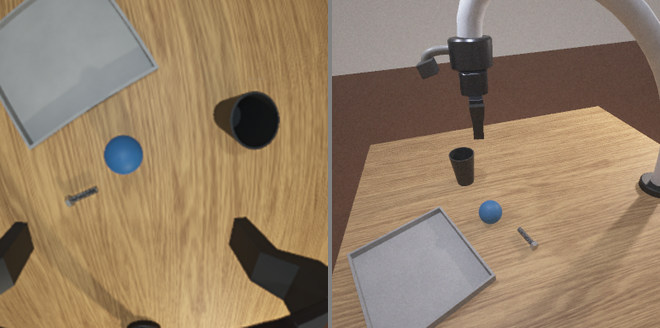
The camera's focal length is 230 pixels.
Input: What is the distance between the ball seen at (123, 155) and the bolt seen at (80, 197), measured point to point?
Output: 4.6 in
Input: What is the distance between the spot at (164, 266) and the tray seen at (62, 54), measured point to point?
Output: 16.5 in
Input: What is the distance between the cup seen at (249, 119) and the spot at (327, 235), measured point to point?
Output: 15.3 in
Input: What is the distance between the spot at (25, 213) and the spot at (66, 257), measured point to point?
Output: 4.7 in
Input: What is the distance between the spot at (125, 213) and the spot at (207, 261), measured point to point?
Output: 7.7 in
